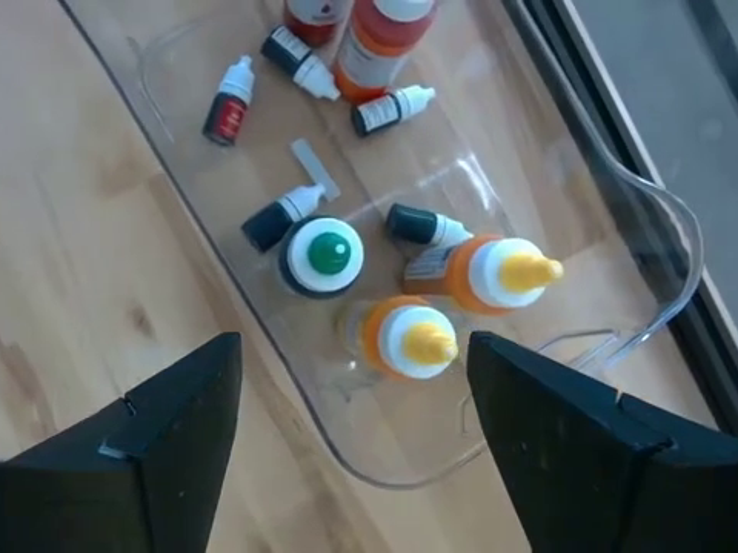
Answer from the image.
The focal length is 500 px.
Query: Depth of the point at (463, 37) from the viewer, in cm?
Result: 30.6 centimetres
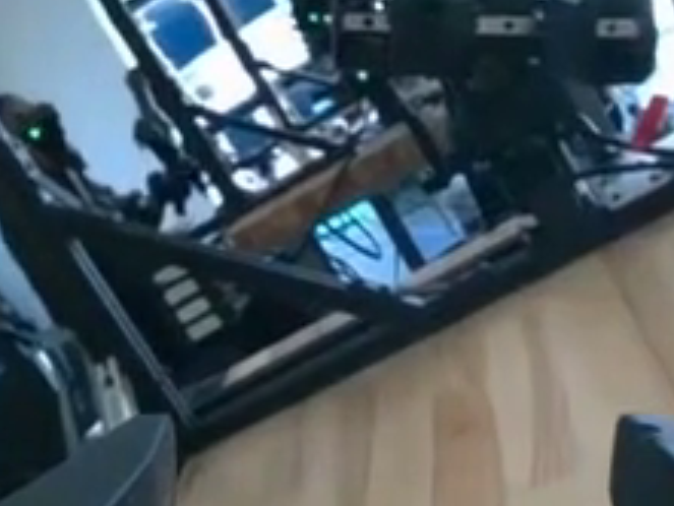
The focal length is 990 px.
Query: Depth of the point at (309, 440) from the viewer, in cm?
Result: 70.8 centimetres
